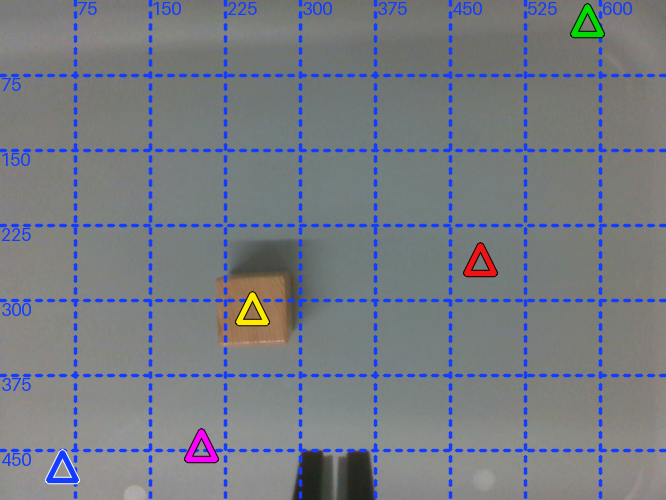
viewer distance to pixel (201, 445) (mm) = 448
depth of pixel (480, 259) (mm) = 439
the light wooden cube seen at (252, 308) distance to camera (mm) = 401
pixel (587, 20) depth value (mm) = 431
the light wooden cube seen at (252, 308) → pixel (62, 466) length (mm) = 186
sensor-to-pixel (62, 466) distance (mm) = 450
